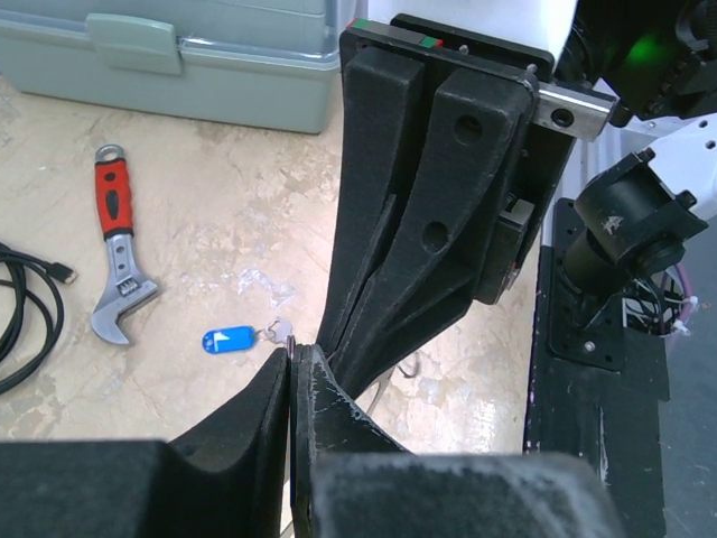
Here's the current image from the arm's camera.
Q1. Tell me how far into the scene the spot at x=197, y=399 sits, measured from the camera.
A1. It's 40.8 cm away.

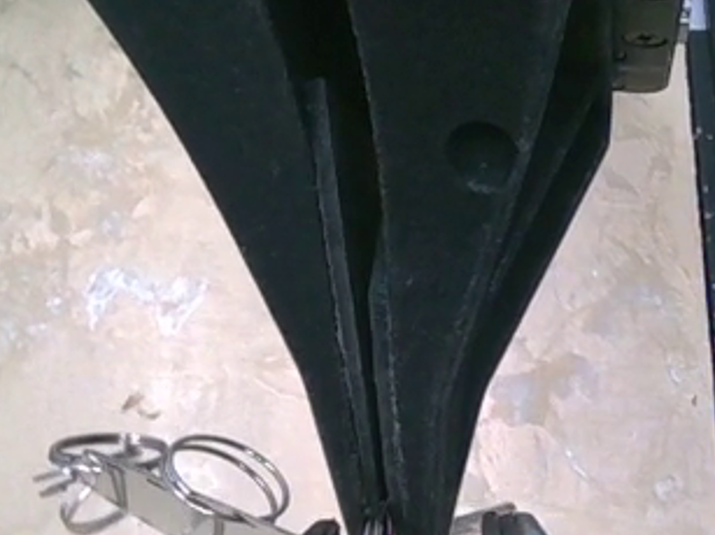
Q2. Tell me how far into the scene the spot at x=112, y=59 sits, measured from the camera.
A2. It's 56.3 cm away.

